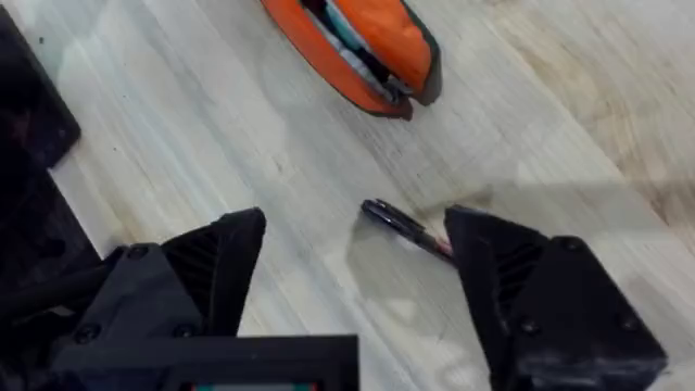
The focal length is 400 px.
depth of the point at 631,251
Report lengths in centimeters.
28.0 cm.

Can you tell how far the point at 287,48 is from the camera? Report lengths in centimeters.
35.6 cm.

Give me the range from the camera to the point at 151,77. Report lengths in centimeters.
40.5 cm.

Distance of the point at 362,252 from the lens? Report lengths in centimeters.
34.4 cm.

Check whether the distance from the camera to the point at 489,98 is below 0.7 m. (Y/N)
Y.

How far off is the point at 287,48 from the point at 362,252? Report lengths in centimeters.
19.4 cm.

